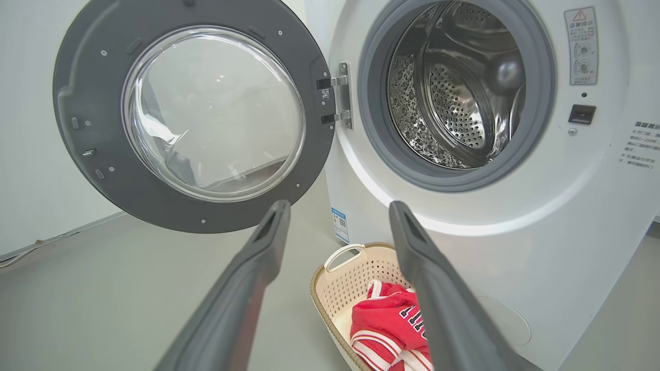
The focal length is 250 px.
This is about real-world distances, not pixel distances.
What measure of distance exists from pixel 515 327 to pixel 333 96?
56.9 cm

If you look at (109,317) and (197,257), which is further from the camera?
(197,257)

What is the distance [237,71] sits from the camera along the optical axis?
40.9cm

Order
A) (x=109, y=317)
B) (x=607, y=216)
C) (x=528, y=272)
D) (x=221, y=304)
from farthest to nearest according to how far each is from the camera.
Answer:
1. (x=109, y=317)
2. (x=528, y=272)
3. (x=607, y=216)
4. (x=221, y=304)

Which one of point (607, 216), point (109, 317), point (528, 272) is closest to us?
point (607, 216)

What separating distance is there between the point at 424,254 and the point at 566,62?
35.6cm

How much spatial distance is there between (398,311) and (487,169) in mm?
293

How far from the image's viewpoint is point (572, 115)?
0.940 feet

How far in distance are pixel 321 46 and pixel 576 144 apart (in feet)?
1.524

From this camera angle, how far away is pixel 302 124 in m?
0.492

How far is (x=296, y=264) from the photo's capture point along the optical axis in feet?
2.642

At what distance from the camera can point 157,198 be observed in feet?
1.414

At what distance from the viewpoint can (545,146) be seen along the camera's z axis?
0.322m

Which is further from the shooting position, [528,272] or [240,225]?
[240,225]

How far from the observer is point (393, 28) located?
0.418 meters

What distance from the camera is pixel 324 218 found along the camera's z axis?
101.2cm

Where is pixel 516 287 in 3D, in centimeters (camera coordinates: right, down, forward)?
(31.3, 14.2, 40.9)

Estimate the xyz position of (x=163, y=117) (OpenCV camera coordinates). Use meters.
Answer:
(-0.265, -0.136, 0.392)

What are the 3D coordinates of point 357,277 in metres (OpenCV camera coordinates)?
(0.065, 0.182, 0.611)

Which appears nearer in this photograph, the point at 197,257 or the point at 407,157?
the point at 407,157

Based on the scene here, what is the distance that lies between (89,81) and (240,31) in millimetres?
231

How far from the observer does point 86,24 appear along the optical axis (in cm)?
31.7

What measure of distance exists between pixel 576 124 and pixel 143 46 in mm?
588
